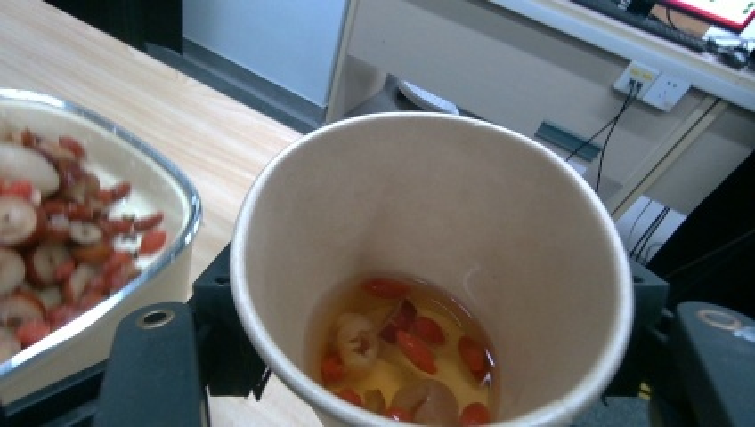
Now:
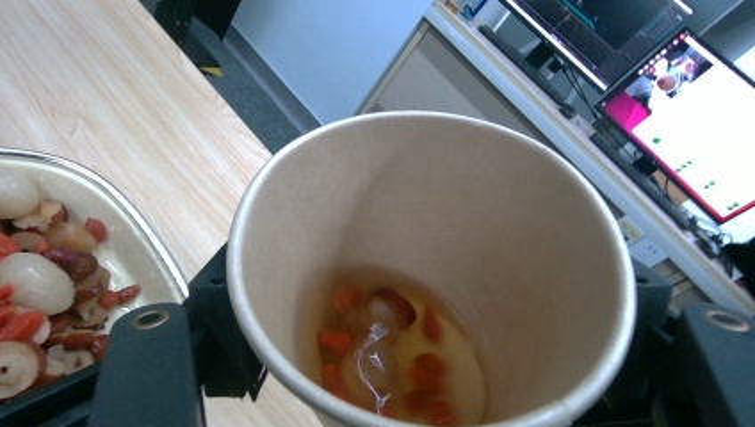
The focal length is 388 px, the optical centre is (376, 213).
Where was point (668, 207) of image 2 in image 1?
[676, 36]
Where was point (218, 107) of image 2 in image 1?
[181, 81]
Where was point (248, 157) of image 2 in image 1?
[226, 114]
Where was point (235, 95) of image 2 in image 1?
hidden
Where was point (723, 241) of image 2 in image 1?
[750, 48]
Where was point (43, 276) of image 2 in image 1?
[17, 157]
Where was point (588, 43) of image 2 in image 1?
out of view
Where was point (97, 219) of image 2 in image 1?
[66, 136]
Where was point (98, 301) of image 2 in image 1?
[92, 195]
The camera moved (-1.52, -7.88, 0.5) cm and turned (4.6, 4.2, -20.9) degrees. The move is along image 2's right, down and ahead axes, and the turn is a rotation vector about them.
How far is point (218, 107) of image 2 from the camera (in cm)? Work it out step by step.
Same point in image 1: (181, 81)
Lens distortion: small
With the camera's turn undone = (181, 81) rotated by (-4.6, -4.2, 20.9) degrees = (207, 45)
Disparity in y = 45 − 107 = -62 px
Pixels from centre = 45 − 213 = -168 px
Depth = (focal length × move down − pixels from centre × move ahead) ÷ disparity = (388 × (-7.88) − (-168) × 0.5) ÷ (-62) = (-3057.44 − (-84)) ÷ (-62) = -2973.44 ÷ (-62) = 48.0 cm
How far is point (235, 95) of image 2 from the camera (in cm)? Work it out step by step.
Same point in image 1: hidden, so can't triangulate
Depth by eye ≈ 155.3 cm
